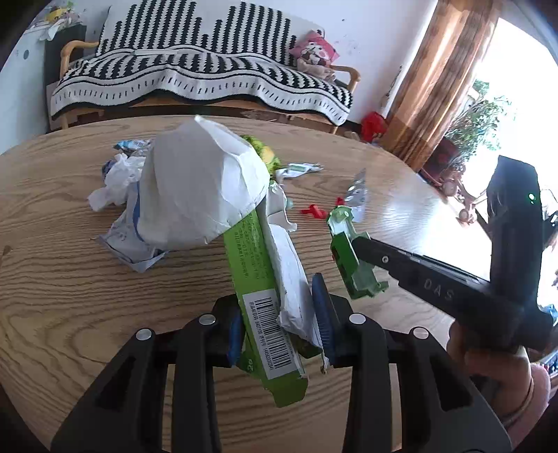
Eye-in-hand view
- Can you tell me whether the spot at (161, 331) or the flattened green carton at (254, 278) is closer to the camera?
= flattened green carton at (254, 278)
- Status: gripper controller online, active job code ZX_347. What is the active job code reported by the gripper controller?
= ZX_347
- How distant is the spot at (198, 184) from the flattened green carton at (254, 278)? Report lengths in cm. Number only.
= 4.9
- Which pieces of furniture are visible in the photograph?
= A table and a sofa
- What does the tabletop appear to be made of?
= Wood
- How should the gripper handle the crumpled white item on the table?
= Grasp it gently and lift slowly
